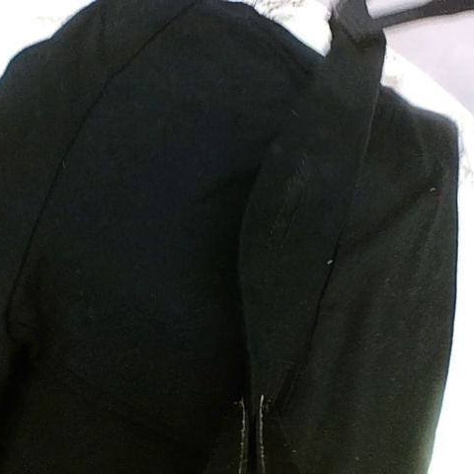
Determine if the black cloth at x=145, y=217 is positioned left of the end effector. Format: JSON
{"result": true}

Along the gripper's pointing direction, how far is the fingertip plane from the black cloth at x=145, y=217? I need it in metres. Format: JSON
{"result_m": 0.06}

